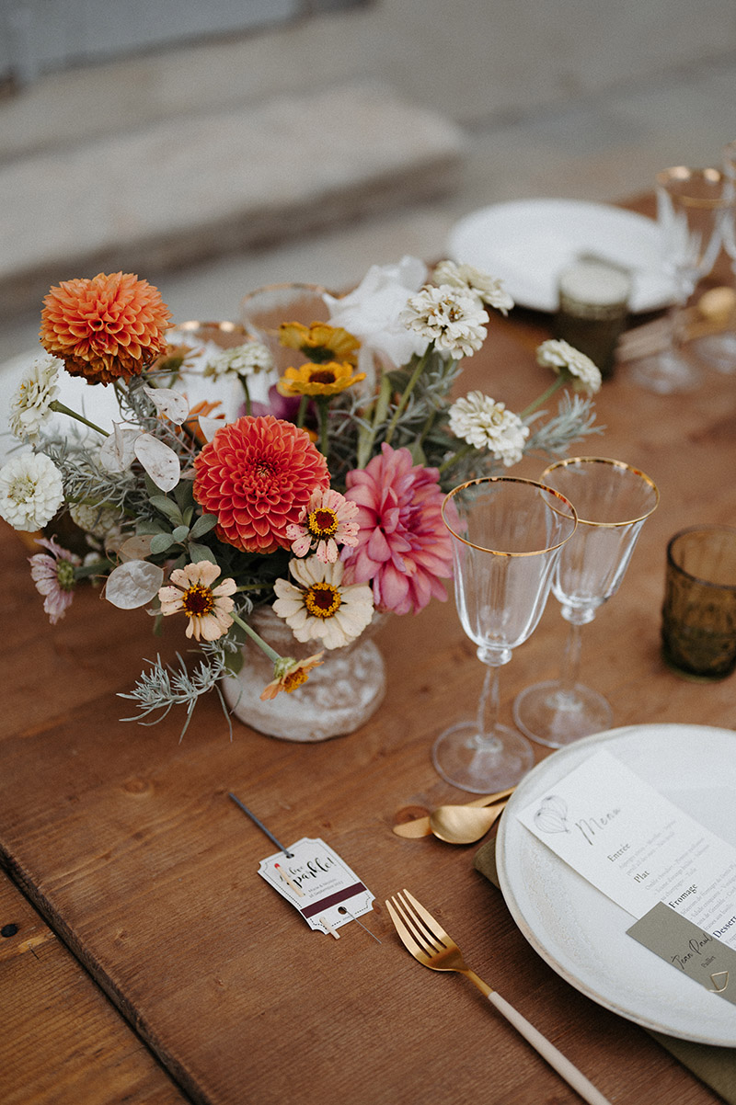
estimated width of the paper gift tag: 1.6 inches
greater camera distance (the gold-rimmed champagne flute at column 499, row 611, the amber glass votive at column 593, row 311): the amber glass votive
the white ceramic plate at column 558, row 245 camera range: 65.7 inches
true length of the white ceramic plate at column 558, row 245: 8.9 inches
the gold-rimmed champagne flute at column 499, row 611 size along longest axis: 7.6 inches
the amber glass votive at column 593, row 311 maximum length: 4.2 inches
